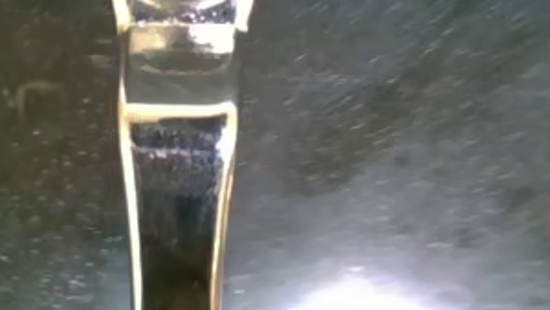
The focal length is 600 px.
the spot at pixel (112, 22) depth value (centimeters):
23
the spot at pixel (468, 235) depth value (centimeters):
26
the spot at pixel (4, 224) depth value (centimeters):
22
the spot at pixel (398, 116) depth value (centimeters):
25
